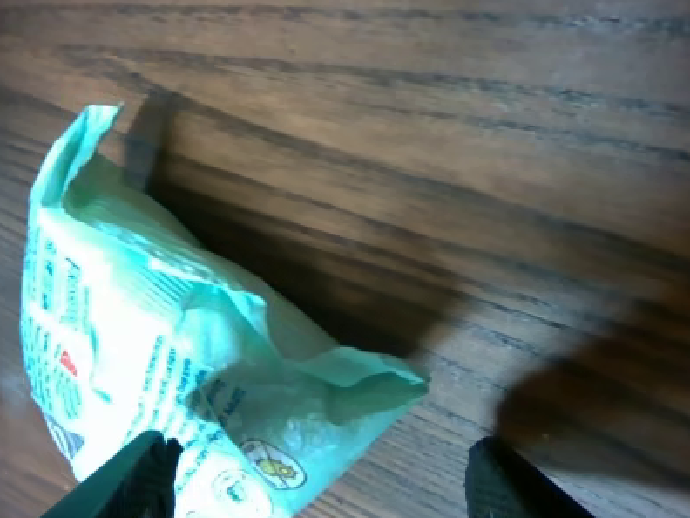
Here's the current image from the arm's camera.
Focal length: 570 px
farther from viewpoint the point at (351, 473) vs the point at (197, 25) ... The point at (351, 473)
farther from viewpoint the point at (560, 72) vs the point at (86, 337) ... The point at (86, 337)
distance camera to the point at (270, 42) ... 8.9 cm
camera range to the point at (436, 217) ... 8.7 cm
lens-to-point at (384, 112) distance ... 8.5 cm
